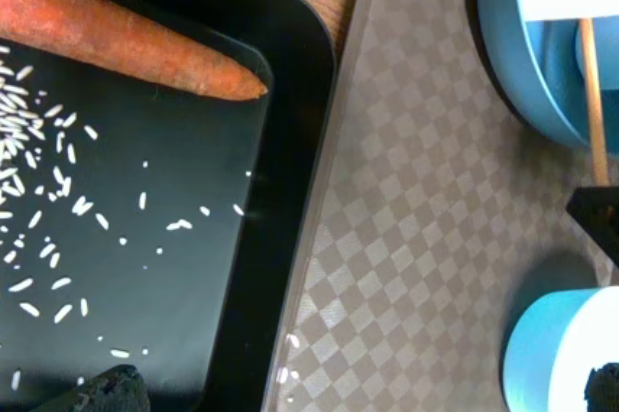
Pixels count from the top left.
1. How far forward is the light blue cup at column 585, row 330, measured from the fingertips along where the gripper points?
0.150 metres
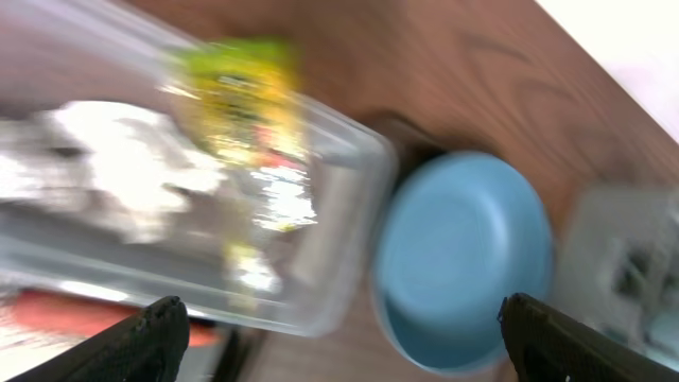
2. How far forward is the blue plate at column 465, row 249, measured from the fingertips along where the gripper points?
0.234 metres
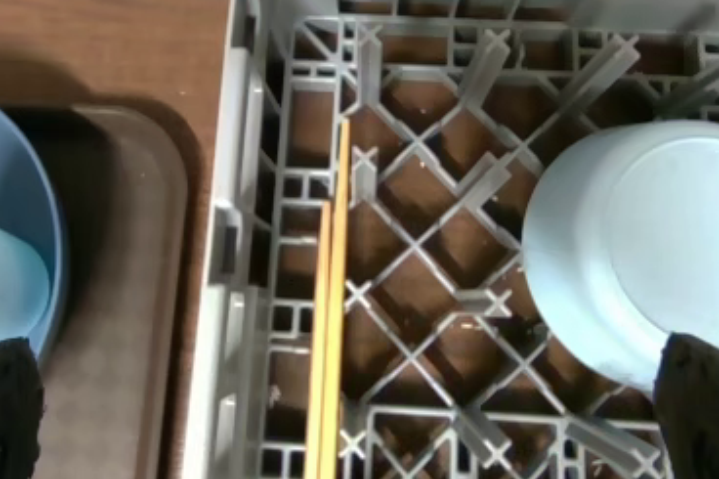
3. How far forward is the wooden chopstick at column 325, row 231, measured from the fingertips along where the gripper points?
0.202 metres
